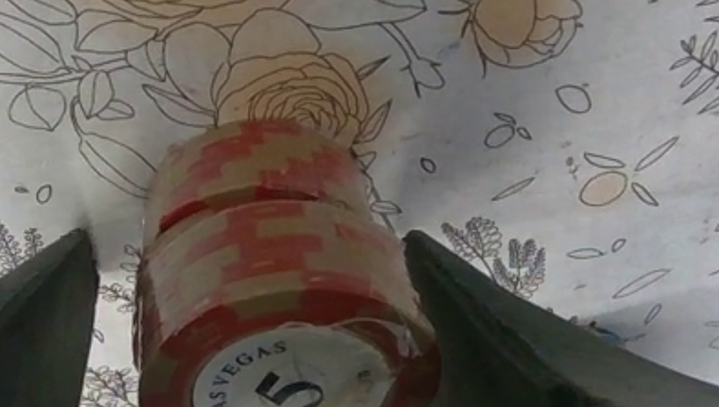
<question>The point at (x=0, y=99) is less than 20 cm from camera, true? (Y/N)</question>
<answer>Y</answer>
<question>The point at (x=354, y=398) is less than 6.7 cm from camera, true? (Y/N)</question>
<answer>N</answer>
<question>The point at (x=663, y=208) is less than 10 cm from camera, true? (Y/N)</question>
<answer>N</answer>
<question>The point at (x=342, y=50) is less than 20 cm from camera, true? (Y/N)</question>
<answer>Y</answer>
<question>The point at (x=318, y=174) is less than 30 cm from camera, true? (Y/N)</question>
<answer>Y</answer>
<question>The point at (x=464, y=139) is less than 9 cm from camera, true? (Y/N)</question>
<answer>N</answer>
